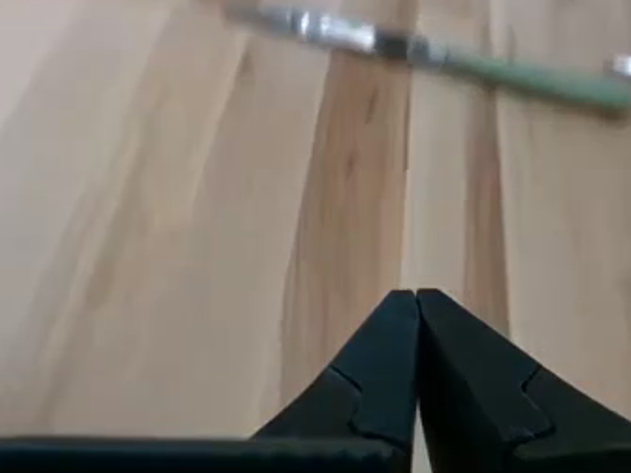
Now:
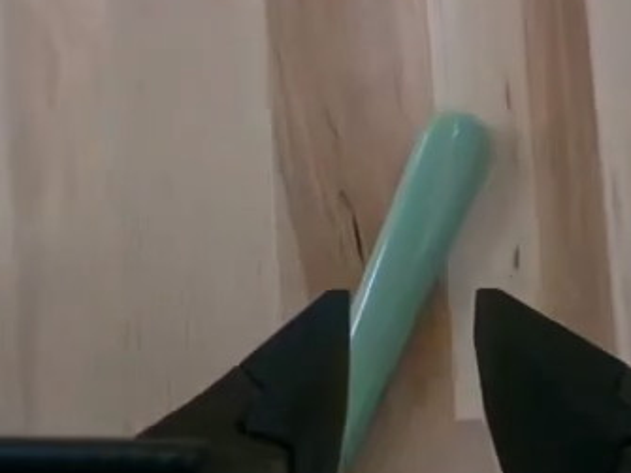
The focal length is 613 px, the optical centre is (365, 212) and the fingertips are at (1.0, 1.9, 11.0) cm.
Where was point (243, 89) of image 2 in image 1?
[270, 269]
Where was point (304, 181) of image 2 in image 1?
[297, 332]
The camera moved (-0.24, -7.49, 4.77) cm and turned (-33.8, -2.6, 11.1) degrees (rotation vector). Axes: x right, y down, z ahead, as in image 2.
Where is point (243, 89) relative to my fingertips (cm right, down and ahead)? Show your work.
Same point in image 1: (270, 269)
Lens distortion: small
Corrected for the turn = (270, 269) rotated by (33.8, 2.6, -11.1) degrees = (265, -99)
Parallax in y = -99 - 89 = -188 px
Pixels from centre = -99 - 212 = -311 px
Depth = (focal length * move down - pixels from centre * move ahead) / parallax = (613 * (-7.49) - (-311) * 4.77) / (-188) = (-4591.37 - (-1483.47)) / (-188) = -3107.9 / (-188) = 16.5 cm
Right of the camera = (x - centre x) * depth / focal length = (243 - 365) * 16.5 / 613 = -3.3 cm
Down from the camera = (y - centre y) * depth / focal length = (89 - 212) * 16.5 / 613 = -3.3 cm
From the fingertips = (right, down, depth) - fingertips = (-3.3, -3.3, 16.5) - (1.0, 1.9, 11.0) = (-4.3, -5.2, 5.5) cm
Between the fingers? no
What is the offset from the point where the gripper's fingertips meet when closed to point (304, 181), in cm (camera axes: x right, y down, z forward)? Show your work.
Same point in image 1: (297, 332)
Lens distortion: small
Corrected for the turn = (297, 332) rotated by (33.8, 2.6, -11.1) degrees = (311, -33)
Parallax in y = -33 - 181 = -214 px
Pixels from centre = -33 - 212 = -245 px
Depth = (focal length * move down - pixels from centre * move ahead) / parallax = (613 * (-7.49) - (-245) * 4.77) / (-214) = (-4591.37 - (-1168.65)) / (-214) = -3422.72 / (-214) = 16.0 cm
Right of the camera = (x - centre x) * depth / focal length = (304 - 365) * 16.0 / 613 = -1.6 cm
Down from the camera = (y - centre y) * depth / focal length = (181 - 212) * 16.0 / 613 = -0.8 cm
From the fingertips = (right, down, depth) - fingertips = (-1.6, -0.8, 16.0) - (1.0, 1.9, 11.0) = (-2.6, -2.7, 5.0) cm
Between the fingers? no
